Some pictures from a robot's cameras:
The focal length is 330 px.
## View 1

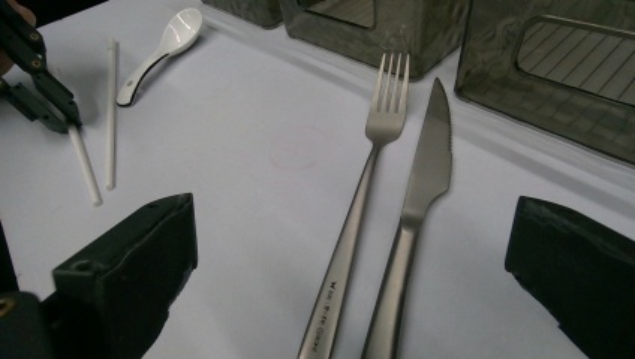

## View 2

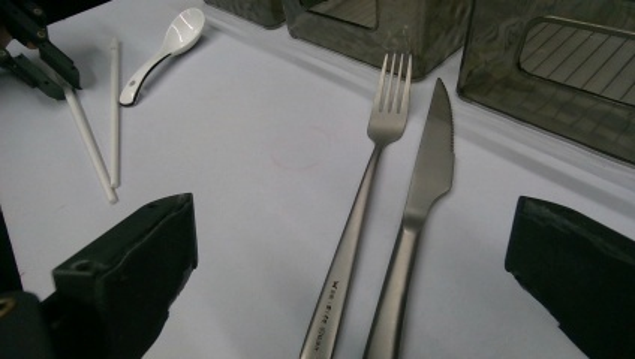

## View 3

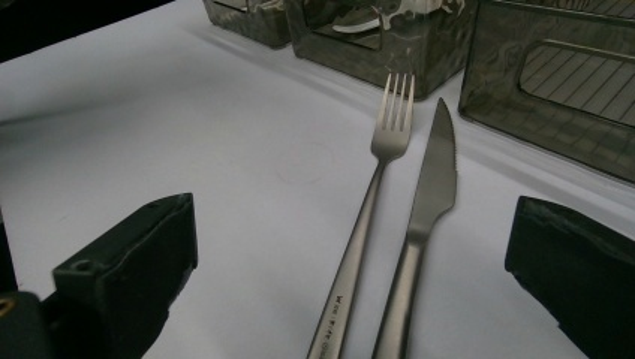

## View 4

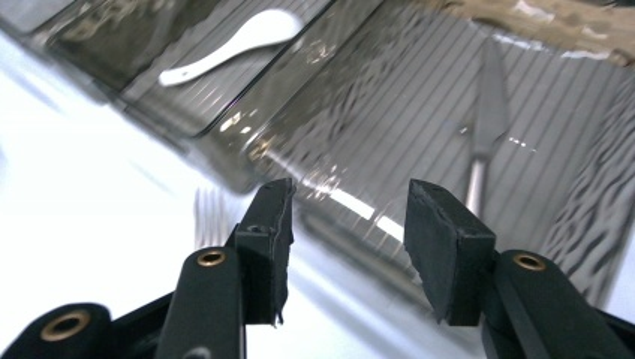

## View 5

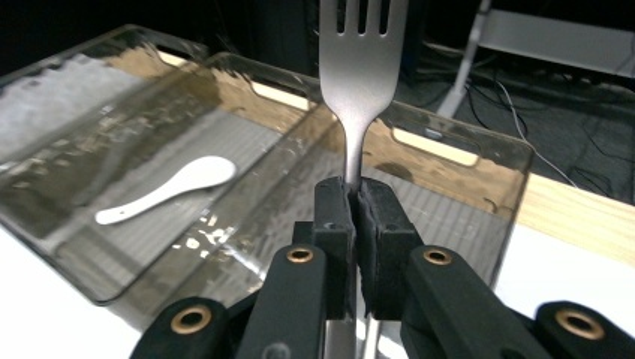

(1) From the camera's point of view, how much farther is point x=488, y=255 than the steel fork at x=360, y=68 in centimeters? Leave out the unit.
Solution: 15.4
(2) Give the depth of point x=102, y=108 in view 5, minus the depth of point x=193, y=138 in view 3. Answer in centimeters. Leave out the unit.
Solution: 18.4
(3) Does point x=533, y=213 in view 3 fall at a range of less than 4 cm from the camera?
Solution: No.
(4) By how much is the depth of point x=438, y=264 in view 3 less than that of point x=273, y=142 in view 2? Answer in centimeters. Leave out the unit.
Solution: 6.6
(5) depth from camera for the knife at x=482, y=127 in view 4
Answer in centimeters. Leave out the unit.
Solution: 23.3
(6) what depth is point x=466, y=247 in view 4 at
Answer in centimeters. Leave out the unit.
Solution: 6.9
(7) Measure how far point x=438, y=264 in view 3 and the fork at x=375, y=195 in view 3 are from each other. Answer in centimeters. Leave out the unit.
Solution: 5.0
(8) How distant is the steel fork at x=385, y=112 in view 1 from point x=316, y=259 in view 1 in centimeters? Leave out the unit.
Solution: 11.0
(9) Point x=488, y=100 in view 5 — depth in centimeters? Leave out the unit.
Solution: 155.6
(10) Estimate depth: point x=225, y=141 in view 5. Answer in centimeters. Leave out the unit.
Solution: 38.4
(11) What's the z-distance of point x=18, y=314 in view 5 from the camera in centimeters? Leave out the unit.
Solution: 25.7
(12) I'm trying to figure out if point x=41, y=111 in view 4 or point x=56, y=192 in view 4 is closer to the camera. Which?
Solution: point x=56, y=192 in view 4
